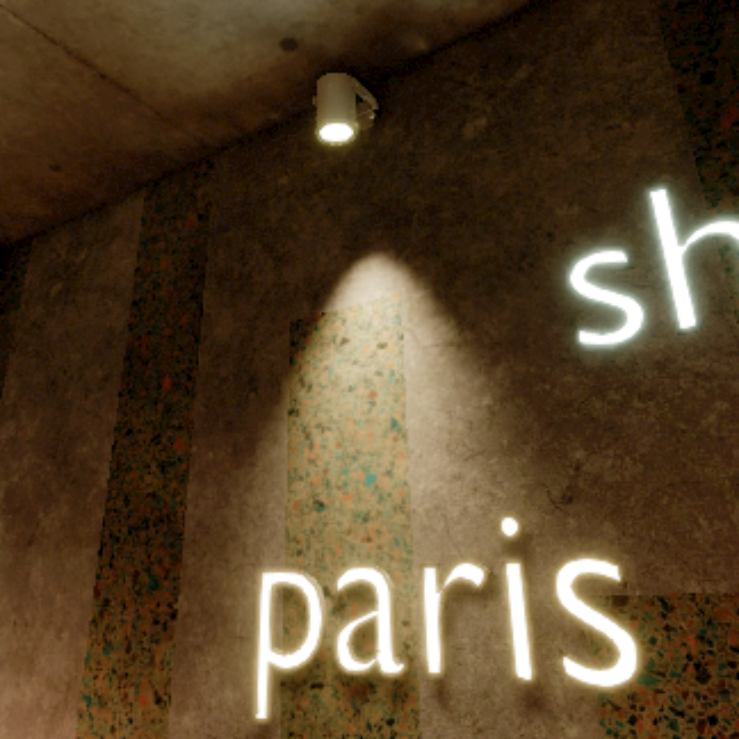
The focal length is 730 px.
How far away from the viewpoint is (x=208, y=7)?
100.0 inches

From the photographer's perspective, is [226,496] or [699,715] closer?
[699,715]

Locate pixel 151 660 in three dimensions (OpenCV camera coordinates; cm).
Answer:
(-82, 106, 281)

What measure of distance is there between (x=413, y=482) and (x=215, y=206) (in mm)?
1683

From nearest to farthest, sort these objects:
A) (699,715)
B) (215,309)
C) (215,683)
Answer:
(699,715) < (215,683) < (215,309)

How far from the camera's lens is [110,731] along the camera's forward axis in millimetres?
2827

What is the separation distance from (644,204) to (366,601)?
58.5 inches

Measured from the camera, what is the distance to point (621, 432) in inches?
83.3

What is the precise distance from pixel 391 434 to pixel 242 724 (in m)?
1.06

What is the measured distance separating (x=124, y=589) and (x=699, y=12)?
9.63 feet

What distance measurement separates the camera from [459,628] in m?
2.22

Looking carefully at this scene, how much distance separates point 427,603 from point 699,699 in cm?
71

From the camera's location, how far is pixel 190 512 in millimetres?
2901

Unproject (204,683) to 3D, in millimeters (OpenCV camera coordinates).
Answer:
(-589, 1068, 2654)

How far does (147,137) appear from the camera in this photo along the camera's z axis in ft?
10.8

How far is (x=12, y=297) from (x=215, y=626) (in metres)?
2.49

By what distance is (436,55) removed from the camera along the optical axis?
2.83m

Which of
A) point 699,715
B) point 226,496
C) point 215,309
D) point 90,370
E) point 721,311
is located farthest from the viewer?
point 90,370

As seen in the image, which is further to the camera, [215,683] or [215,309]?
[215,309]

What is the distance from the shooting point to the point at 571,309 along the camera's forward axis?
228 centimetres

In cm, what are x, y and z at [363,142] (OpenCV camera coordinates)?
(-3, -94, 292)

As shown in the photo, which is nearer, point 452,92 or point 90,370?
point 452,92

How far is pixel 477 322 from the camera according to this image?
7.99ft
